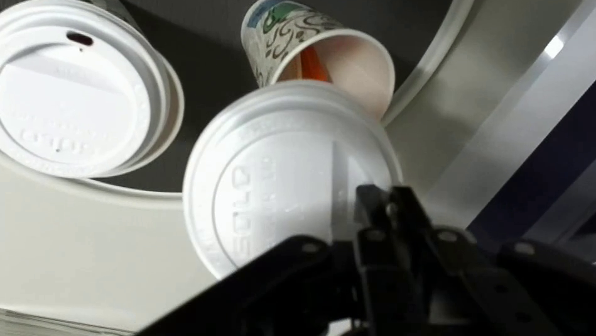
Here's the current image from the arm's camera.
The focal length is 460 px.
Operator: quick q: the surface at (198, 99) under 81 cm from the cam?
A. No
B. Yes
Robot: B
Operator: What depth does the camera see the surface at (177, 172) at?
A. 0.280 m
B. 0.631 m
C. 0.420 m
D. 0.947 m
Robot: C
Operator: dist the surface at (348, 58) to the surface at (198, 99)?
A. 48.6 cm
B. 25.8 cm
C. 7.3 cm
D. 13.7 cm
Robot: D
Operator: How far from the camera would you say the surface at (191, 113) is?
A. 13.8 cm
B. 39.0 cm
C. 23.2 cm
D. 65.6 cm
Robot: B
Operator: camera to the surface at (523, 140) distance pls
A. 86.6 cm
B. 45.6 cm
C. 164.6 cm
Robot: B
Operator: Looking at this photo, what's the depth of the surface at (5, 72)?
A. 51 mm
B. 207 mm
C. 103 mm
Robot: B
